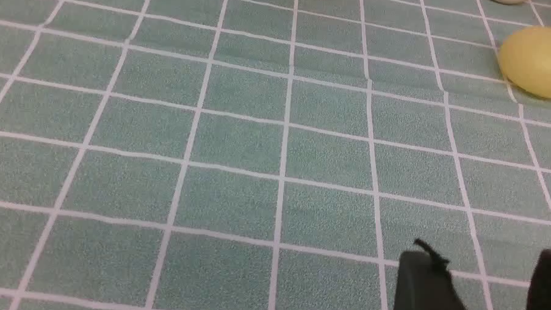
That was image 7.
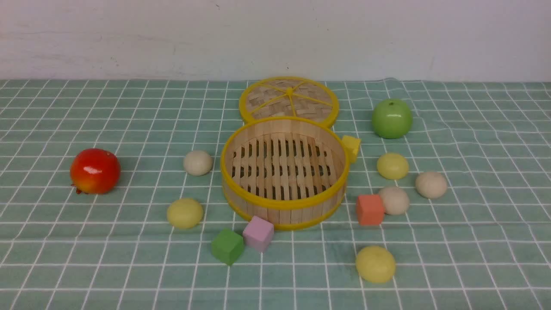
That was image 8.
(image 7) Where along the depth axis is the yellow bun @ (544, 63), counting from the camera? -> 334 millimeters
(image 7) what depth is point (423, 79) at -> 356 millimeters
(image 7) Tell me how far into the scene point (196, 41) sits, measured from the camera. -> 341 millimeters
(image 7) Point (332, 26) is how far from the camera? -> 379 millimeters
